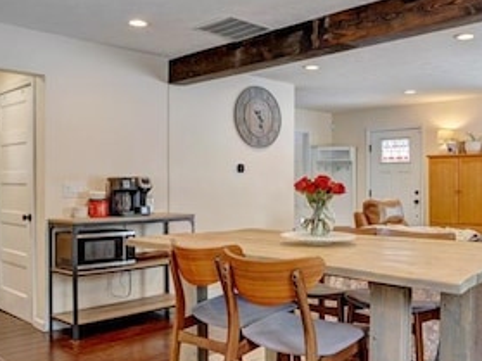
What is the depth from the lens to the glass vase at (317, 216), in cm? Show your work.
Edge pixels: (317, 202), (317, 237)
Physical size across the view ≈ 18.2 cm
Apparent size = 237 - 202 = 35 px
Focal length ≈ 520 px
Distance = focal length · physical size / apparent size = 520 · 18.2 / 35 = 270.4 cm
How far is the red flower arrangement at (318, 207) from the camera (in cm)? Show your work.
Edge pixels: (320, 173), (320, 236)
Physical size across the view ≈ 32.3 cm
Apparent size = 236 - 173 = 63 px
Distance = focal length · physical size / apparent size = 520 · 32.3 / 63 = 266.6 cm
